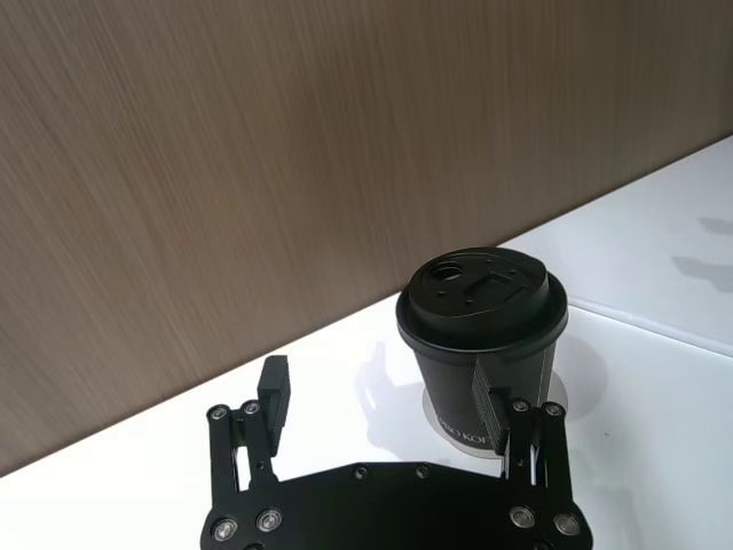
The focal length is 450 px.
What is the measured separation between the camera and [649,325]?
321 millimetres

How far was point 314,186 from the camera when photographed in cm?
36.4

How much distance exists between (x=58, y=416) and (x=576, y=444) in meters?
0.363

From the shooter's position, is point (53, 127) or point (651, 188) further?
point (651, 188)

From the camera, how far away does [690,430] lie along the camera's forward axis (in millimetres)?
246

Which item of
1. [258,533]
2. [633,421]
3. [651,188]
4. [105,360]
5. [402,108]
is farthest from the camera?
[651,188]

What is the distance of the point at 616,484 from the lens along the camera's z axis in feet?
0.745

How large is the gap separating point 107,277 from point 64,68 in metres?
0.136

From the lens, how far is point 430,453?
0.275 meters

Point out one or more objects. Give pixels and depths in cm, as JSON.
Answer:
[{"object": "cup", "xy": [482, 309], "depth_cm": 20.3}]

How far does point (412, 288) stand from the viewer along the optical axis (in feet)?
0.729

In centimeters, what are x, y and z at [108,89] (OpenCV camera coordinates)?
(-16.0, -11.7, 27.7)

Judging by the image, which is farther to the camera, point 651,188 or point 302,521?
point 651,188

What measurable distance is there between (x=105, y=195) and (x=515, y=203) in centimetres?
37.4

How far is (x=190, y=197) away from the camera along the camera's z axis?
1.063 feet

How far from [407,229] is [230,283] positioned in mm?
166

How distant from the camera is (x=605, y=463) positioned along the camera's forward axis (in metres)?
0.238

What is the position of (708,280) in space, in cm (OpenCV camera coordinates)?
(27.4, 0.2, 35.6)
